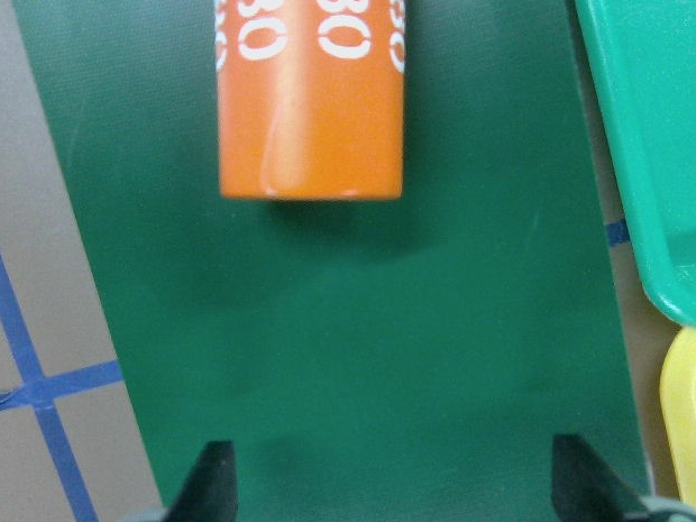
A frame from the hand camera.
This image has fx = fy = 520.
the spot at pixel 64,295 or the spot at pixel 317,145 farther away - the spot at pixel 64,295
the spot at pixel 234,182-the spot at pixel 200,72 closer to camera - the spot at pixel 234,182
measured depth of the spot at pixel 536,461 - 160 millimeters
the spot at pixel 669,430 distance to camera - 202 millimeters
the spot at pixel 174,495 camera depth - 161 millimeters
